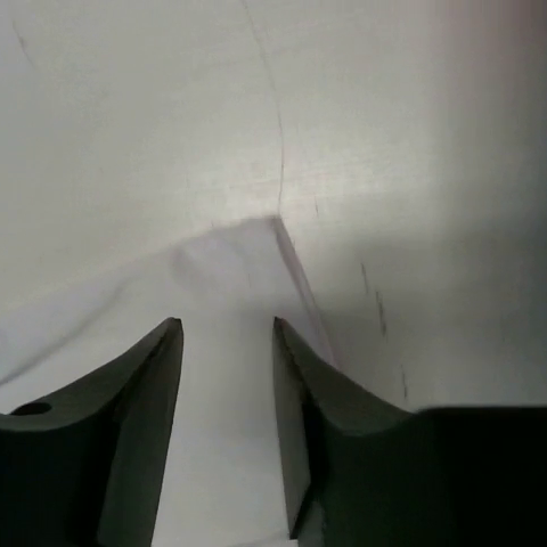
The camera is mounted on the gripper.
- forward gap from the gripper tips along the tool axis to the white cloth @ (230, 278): 5.9 centimeters.
